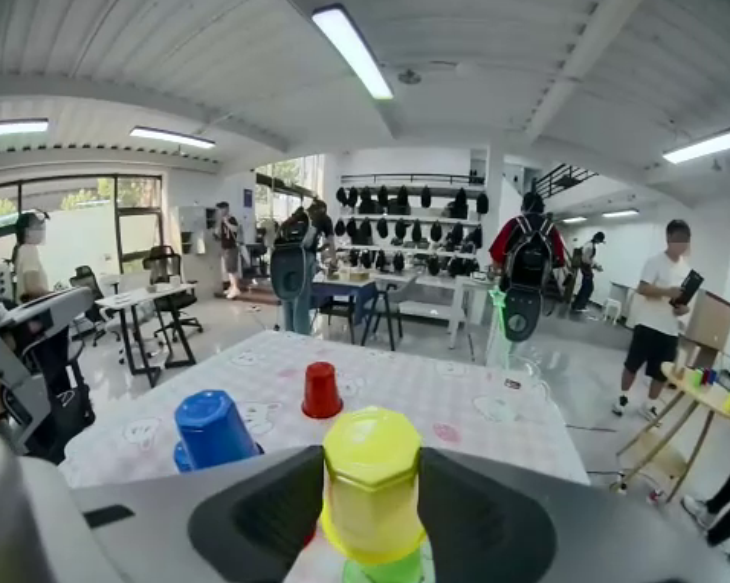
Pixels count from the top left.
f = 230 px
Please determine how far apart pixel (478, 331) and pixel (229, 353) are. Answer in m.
Around 3.17 m.
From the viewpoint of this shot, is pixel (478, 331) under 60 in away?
no
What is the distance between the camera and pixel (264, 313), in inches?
The camera is 135 in from pixel (264, 313).
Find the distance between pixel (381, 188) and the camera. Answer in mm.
The depth is 2968 mm.
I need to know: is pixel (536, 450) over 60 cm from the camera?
no
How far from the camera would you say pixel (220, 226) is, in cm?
It's about 420 cm away.
